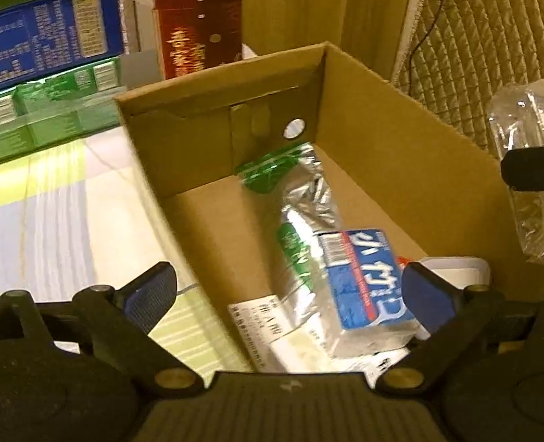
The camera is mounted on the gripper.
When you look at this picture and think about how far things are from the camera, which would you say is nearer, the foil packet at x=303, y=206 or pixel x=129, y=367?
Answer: Pixel x=129, y=367
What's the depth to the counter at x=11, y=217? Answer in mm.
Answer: ~354mm
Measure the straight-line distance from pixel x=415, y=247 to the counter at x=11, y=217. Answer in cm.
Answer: ~41.9cm
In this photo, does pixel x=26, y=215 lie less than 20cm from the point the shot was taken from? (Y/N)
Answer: N
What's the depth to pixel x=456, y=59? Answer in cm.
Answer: ~66.6cm
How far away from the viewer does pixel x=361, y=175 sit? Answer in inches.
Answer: ~15.5in
